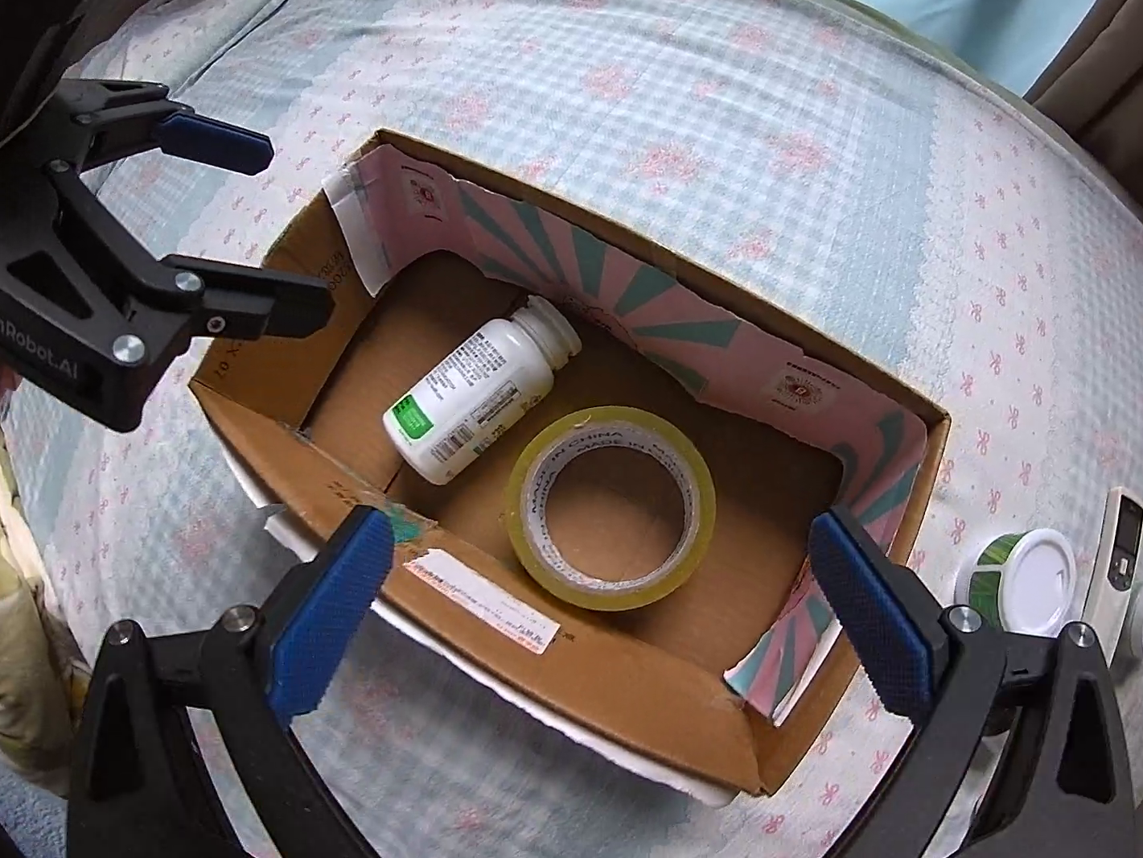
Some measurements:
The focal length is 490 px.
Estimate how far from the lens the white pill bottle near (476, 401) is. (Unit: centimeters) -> 23.2cm.
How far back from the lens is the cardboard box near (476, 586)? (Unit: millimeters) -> 192mm.
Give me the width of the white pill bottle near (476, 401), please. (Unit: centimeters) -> 4.9cm.
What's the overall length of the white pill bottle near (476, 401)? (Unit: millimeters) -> 107mm.
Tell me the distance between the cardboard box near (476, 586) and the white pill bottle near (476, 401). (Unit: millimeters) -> 87mm.
